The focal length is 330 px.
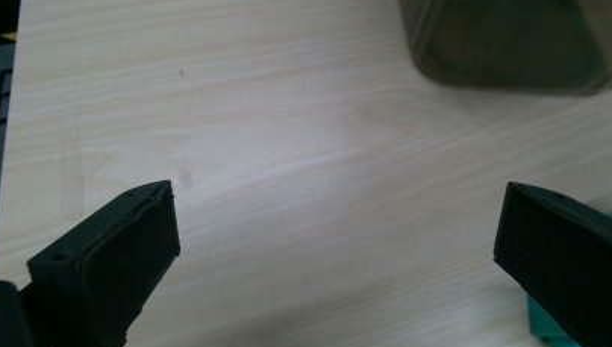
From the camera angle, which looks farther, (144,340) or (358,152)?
(358,152)

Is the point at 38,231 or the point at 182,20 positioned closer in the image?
the point at 38,231

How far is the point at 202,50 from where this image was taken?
0.198 m

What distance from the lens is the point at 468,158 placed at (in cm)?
17.0

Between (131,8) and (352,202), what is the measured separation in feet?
0.625

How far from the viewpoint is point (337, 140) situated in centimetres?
17.2

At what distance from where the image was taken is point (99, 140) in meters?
0.167

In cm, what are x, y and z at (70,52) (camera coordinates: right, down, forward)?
(-13.9, -7.2, 19.4)

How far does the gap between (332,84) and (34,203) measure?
16.0 cm

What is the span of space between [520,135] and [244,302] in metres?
0.166

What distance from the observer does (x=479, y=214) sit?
0.156 metres

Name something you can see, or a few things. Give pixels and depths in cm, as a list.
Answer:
- teal block (550, 335): 12.7 cm

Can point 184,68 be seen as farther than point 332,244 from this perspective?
Yes

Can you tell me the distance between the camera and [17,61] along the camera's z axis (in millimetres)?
188

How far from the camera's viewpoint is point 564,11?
14.9cm

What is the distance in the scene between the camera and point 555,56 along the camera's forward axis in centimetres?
17.3

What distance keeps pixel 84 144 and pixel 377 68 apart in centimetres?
16.5

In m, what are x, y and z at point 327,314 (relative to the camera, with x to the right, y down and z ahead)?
(0.009, 0.057, 0.133)
